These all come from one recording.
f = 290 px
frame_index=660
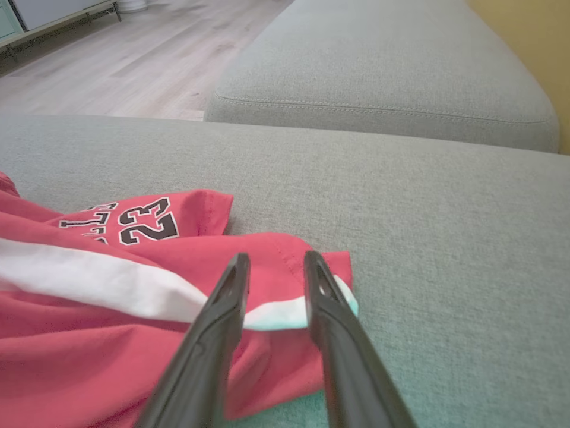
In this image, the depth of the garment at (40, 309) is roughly 11.2 cm.
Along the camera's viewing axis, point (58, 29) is 232.0 cm out.
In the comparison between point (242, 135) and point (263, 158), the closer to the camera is point (263, 158).
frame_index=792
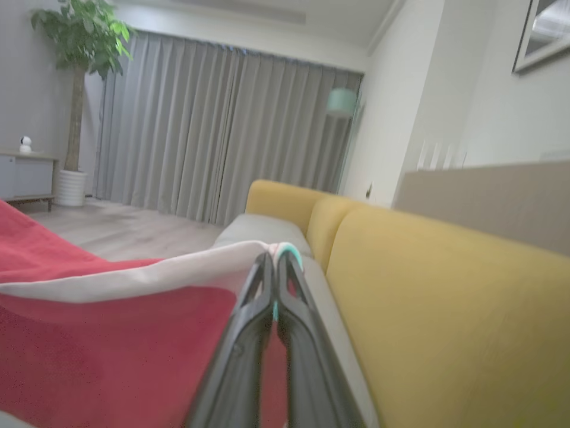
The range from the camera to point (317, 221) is 207.5 cm.
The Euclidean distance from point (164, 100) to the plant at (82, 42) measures 101.8 cm.
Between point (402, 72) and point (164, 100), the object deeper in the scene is point (164, 100).
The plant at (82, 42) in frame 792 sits 265.7 cm from the camera.
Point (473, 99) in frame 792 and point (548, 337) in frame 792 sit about 162.7 cm from each other.
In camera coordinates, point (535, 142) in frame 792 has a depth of 115.6 cm.
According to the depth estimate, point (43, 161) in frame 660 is 27.1 cm from the camera.
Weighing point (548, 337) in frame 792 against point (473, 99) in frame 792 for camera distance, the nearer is point (548, 337) in frame 792.
